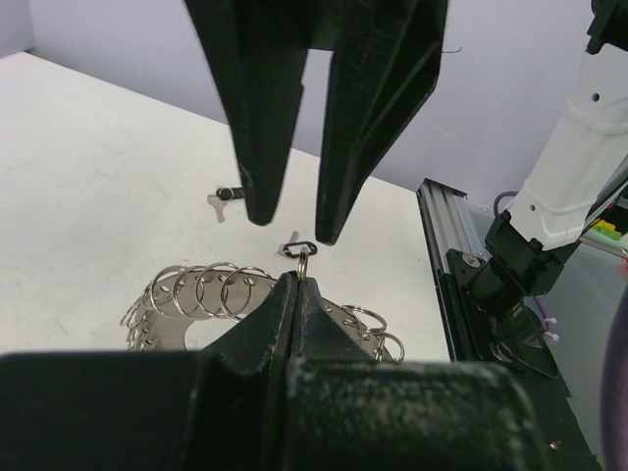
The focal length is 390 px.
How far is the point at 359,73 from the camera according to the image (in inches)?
4.01

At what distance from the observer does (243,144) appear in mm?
127

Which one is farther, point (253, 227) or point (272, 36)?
point (253, 227)

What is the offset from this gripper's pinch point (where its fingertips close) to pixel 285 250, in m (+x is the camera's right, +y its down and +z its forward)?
(-0.028, -0.004, 0.322)

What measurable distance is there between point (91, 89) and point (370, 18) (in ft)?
2.12

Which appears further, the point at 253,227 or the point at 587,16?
the point at 587,16

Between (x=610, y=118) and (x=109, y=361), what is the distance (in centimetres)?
40.5

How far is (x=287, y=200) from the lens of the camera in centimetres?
55.6

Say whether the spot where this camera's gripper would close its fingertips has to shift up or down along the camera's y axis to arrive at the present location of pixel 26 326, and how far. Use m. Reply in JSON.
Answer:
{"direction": "down", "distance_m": 0.053}

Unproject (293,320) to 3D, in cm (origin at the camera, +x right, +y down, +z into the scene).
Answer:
(-0.5, 2.0, 9.8)

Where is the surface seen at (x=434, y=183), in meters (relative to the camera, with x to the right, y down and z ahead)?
(0.241, -0.112, 0.761)

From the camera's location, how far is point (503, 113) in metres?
0.66

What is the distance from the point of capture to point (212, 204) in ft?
1.62

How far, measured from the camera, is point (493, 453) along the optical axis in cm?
2.9

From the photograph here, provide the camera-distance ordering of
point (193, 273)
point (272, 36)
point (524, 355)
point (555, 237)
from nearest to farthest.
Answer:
point (272, 36) < point (193, 273) < point (555, 237) < point (524, 355)

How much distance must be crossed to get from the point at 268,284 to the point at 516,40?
630 millimetres

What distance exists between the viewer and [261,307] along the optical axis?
10.7 cm

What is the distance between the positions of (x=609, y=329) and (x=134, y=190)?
0.72m

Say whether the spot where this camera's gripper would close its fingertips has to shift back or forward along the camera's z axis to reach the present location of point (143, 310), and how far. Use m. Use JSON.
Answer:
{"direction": "forward", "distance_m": 0.032}

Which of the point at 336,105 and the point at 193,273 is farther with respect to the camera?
the point at 193,273

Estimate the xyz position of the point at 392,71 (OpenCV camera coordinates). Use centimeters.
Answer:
(2.6, -5.5, 12.5)

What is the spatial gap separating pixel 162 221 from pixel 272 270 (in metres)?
0.14

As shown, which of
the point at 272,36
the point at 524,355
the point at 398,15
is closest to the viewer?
the point at 398,15

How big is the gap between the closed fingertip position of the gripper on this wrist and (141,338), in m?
0.09

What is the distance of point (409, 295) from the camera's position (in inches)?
19.42

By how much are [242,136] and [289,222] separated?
0.40 metres

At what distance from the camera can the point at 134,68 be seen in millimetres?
662
